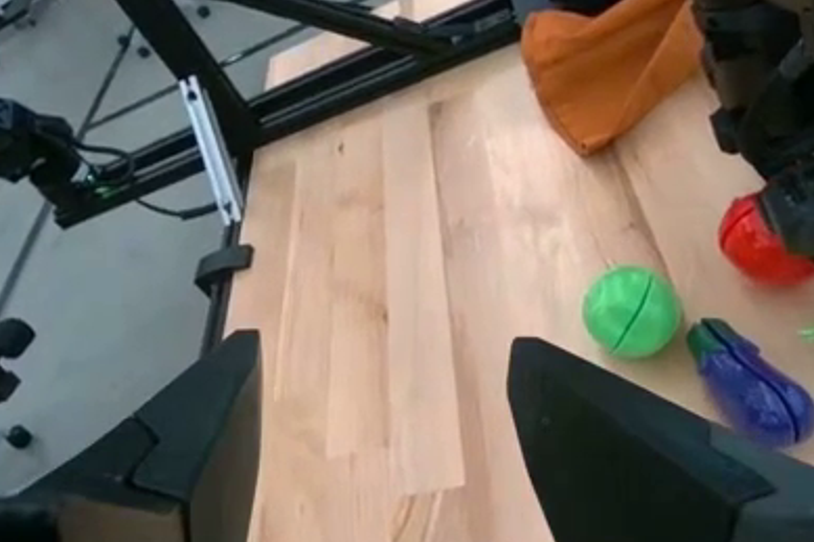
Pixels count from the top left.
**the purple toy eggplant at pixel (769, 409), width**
~30 mm

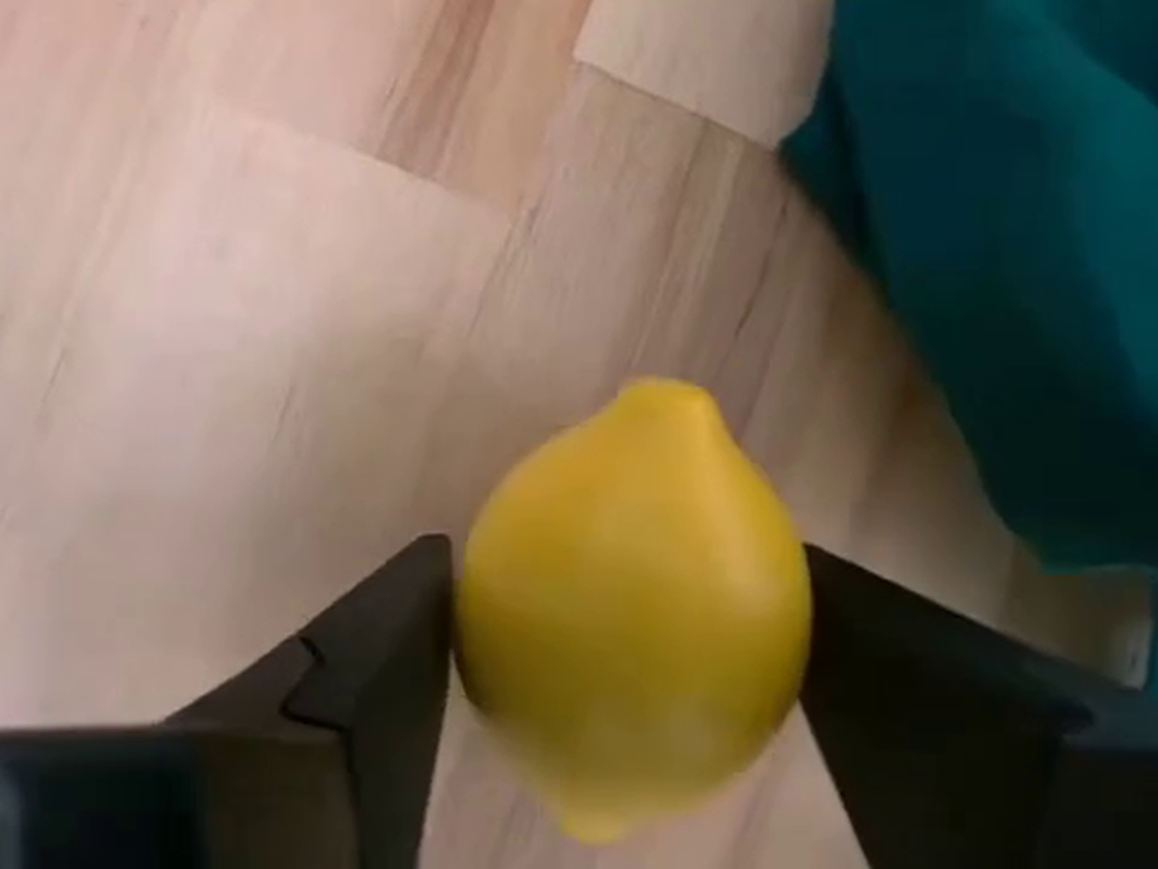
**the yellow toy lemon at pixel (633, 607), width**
~43 mm

